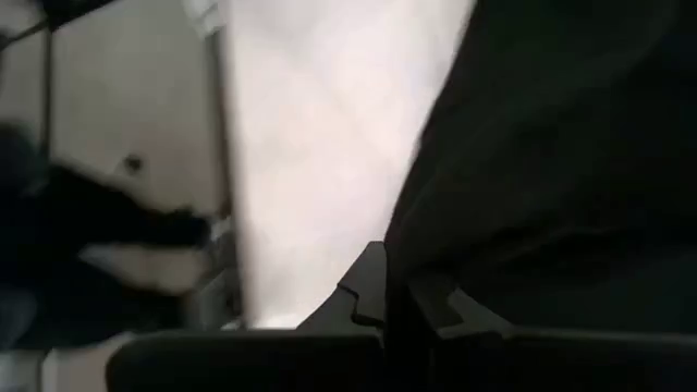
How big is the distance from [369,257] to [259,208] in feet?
0.966

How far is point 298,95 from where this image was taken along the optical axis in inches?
14.89

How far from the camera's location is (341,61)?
1.215 ft

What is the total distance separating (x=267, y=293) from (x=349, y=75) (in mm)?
235

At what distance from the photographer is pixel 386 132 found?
342mm

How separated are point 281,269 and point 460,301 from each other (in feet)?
0.984

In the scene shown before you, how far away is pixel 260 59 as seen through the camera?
15.73 inches

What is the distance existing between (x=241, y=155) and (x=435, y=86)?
214mm

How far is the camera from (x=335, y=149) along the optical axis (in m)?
0.354

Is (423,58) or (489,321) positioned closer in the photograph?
(489,321)

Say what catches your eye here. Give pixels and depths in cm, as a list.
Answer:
- black cloth (408,256): 9.2 cm

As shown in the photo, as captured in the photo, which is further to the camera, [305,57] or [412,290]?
[305,57]

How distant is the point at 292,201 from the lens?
35.9cm

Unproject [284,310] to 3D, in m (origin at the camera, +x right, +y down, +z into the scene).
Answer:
(-0.064, 0.109, 0.341)

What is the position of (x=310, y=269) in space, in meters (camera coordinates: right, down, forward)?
(-0.039, 0.069, 0.340)

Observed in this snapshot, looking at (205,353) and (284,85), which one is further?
(284,85)

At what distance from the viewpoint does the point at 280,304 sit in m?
0.343

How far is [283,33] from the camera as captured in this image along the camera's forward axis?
0.397 m
